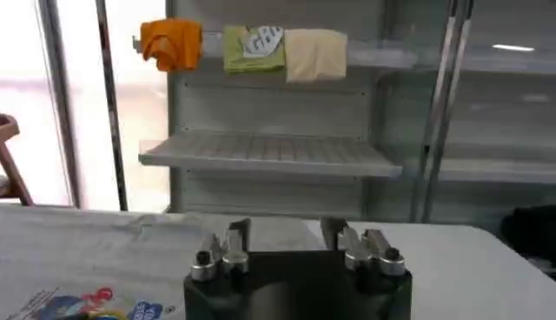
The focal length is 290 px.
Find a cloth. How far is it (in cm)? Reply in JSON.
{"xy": [315, 46], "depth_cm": 88.3}
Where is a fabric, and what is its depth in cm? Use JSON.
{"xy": [254, 44], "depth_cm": 88.1}
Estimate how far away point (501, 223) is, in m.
1.300
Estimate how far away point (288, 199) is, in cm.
138.0
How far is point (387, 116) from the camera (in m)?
1.247
